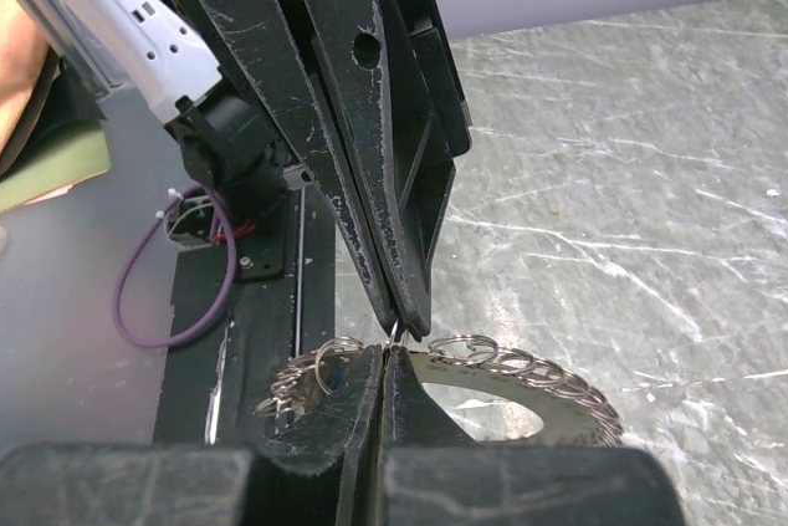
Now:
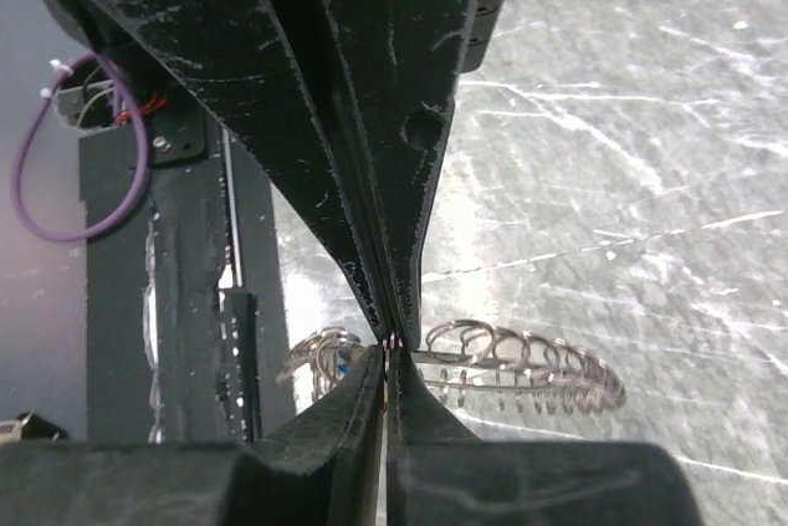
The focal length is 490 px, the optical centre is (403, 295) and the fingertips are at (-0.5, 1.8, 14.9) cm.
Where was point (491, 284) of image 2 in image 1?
[531, 415]
